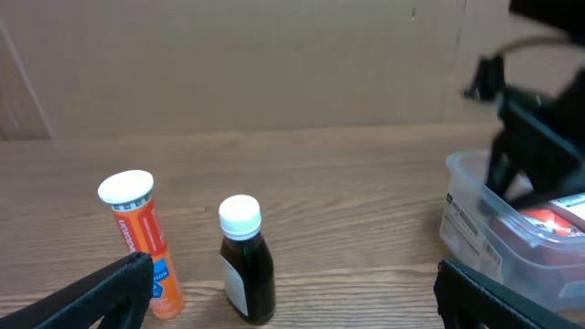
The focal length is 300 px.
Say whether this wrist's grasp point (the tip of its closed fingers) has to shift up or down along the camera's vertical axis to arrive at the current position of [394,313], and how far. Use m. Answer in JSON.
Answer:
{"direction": "down", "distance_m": 0.097}

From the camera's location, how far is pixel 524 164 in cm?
22.9

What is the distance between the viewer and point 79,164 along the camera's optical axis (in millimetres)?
499

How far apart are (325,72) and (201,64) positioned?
23.3cm

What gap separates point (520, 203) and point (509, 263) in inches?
1.95

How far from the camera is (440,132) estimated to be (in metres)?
0.59

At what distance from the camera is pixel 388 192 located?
0.42 meters

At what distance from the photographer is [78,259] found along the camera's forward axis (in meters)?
0.32

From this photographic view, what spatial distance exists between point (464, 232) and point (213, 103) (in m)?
0.47

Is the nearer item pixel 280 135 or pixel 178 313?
pixel 178 313

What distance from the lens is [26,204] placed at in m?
0.40

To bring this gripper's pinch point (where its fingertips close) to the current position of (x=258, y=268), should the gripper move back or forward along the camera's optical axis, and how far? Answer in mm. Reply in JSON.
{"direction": "forward", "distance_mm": 129}

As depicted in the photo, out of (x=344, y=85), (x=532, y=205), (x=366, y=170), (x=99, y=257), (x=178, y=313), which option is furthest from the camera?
(x=344, y=85)

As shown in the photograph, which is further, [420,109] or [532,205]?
[420,109]

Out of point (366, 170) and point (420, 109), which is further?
point (420, 109)

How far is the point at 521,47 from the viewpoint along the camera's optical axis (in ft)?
1.92

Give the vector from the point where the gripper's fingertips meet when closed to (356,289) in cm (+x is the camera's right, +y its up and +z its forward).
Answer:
(6.1, -8.5, 18.8)

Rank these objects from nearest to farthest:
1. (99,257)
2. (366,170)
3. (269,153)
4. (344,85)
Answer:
(99,257)
(366,170)
(269,153)
(344,85)

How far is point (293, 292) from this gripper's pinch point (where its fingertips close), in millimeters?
205

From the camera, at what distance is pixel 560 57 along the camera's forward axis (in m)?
0.60

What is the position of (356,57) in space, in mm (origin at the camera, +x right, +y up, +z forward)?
(119, 207, 564)

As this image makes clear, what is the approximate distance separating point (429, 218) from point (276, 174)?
0.23 metres

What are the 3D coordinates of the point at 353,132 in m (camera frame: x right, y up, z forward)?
(0.119, 0.065, 0.594)

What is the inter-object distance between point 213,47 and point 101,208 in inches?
12.74

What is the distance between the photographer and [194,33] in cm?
51.8

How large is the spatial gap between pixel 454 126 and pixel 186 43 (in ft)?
1.82

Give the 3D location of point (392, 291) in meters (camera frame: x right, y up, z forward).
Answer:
(0.094, -0.119, 0.281)
